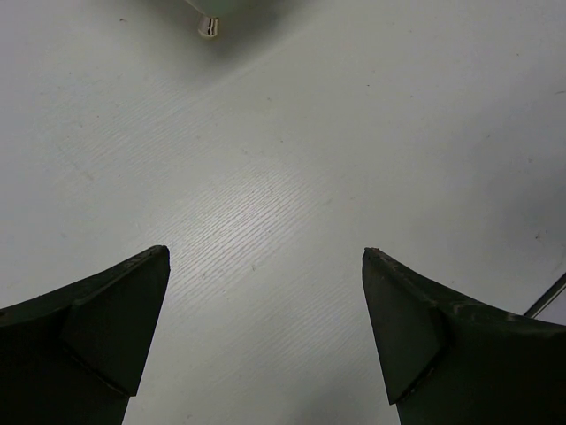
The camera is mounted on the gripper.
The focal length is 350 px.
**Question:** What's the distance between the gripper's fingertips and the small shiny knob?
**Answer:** 0.328 meters

